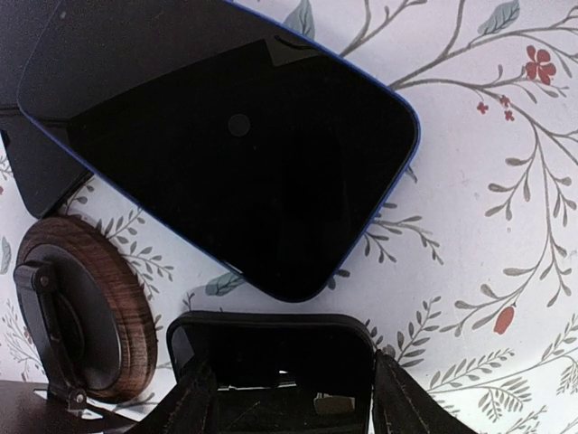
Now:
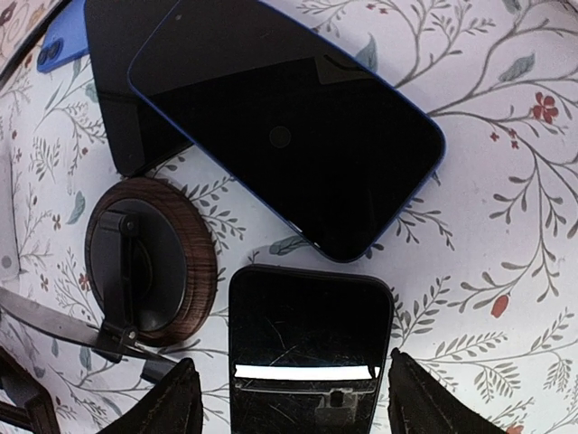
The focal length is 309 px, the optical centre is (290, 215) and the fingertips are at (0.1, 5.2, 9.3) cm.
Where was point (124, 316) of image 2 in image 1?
[65, 380]
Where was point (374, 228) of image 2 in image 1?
[334, 252]
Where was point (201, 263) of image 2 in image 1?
[131, 314]
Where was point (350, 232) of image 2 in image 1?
[302, 264]
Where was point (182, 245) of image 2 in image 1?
[105, 296]
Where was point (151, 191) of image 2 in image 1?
[62, 233]
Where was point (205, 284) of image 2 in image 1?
[141, 338]
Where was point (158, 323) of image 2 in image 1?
[104, 381]
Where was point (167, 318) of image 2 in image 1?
[111, 377]
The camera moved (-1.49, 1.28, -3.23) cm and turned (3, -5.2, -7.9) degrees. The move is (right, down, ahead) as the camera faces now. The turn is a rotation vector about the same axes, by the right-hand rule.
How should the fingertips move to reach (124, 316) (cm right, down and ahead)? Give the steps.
Same point in image 1: (65, 380)
Lens distortion: too large to triangulate
Estimated depth ≈ 13.2 cm
Right of the camera ≈ -8.2 cm
Down from the camera ≈ 5.0 cm
From the fingertips = (right, down, depth) - fingertips = (-8.2, 5.0, 13.2) - (0.1, 5.2, 9.3) = (-8.3, -0.2, 3.9) cm
Between the fingers? no
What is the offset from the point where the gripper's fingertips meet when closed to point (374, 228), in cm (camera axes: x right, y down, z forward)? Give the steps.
Same point in image 1: (334, 252)
Lens distortion: small
Without the rotation = (334, 252) rotated by (-3, 5.2, 7.9) degrees = (357, 277)
Shift in y = 277 - 228 = 49 px
Pixels from centre = 277 - 215 = 62 px
Depth = (focal length * move down - pixels from centre * move ahead) / shift = (309 * 1.28 - 62 * (-3.23)) / 49 = (395.52 - (-200.26)) / 49 = 595.78 / 49 = 12.2 cm
Right of the camera = (x - centre x) * depth / focal length = (374 - 290) * 12.2 / 309 = 3.3 cm
Down from the camera = (y - centre y) * depth / focal length = (228 - 215) * 12.2 / 309 = 0.5 cm
From the fingertips = (right, down, depth) - fingertips = (3.3, 0.5, 12.2) - (0.1, 5.2, 9.3) = (3.2, -4.7, 2.9) cm
Between the fingers? no
